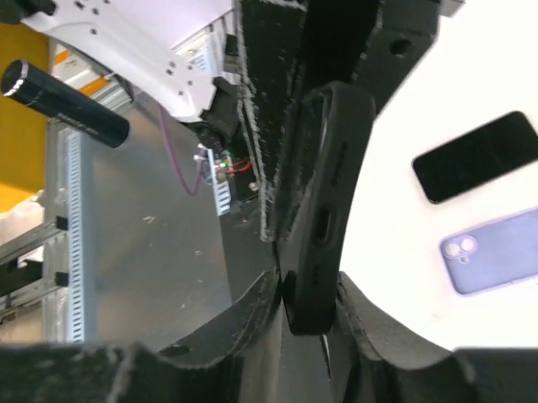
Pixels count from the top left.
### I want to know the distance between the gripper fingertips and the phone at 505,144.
about 404 mm

